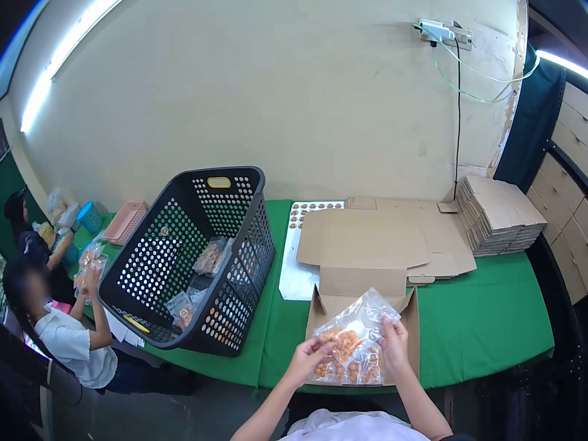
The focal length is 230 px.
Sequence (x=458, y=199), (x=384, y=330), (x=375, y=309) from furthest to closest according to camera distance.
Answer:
(x=458, y=199) → (x=375, y=309) → (x=384, y=330)

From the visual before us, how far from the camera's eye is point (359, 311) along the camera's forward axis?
444 millimetres

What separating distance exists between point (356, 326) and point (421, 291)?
387 millimetres

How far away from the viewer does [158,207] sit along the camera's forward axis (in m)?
0.732

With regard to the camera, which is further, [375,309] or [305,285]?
[305,285]

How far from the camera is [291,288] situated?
0.773 m

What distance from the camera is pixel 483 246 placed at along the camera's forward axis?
2.172ft

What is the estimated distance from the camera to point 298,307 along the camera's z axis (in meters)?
0.772

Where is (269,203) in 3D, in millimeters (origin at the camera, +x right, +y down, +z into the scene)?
(-113, -76, 1038)

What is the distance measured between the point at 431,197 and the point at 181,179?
1093 mm

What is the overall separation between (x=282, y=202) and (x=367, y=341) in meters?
0.764

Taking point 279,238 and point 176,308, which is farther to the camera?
point 279,238

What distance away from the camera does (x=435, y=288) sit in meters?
0.639

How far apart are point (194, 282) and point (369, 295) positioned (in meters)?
0.708

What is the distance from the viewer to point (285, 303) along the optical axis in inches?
29.51

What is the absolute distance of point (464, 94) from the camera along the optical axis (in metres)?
0.529

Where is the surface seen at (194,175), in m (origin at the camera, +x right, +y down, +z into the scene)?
(-0.375, -0.170, 0.778)

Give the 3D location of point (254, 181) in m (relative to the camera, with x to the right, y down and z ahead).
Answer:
(-0.128, -0.125, 0.705)

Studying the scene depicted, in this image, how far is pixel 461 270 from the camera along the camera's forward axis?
657 mm

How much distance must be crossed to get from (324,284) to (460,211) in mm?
742

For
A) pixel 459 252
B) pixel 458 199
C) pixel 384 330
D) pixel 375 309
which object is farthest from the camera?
pixel 458 199

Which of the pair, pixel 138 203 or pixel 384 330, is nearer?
pixel 384 330

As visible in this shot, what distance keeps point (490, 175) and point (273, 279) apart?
1.101m
